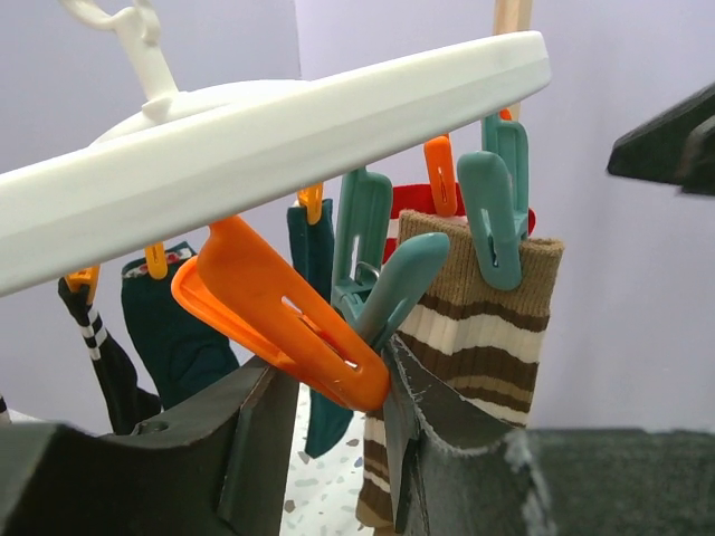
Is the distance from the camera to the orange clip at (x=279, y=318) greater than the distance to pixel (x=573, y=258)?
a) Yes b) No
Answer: b
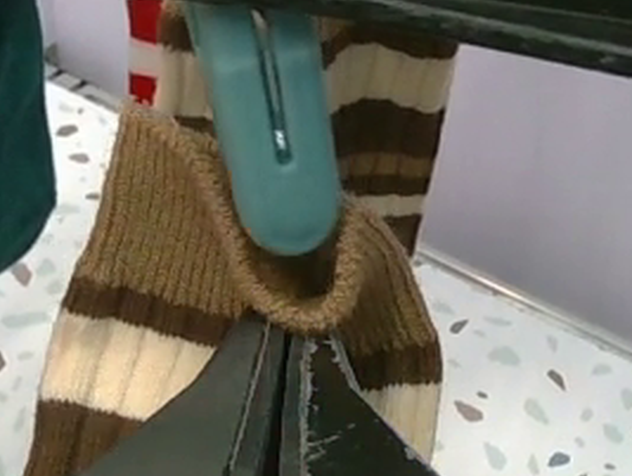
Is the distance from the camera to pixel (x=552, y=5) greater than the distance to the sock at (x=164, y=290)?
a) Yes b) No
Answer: b
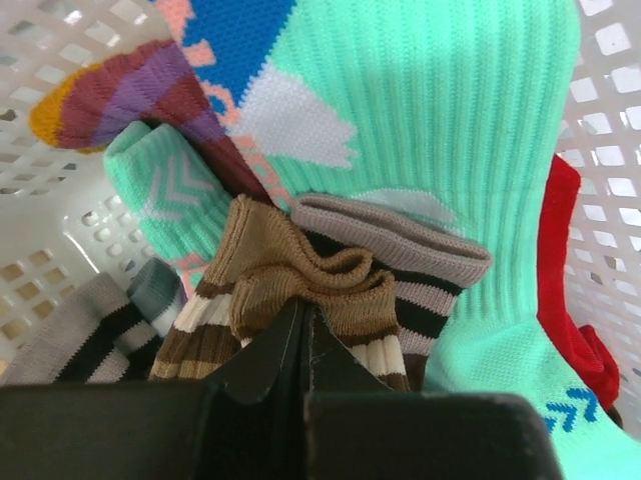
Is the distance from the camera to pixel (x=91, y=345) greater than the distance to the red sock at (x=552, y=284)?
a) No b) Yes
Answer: b
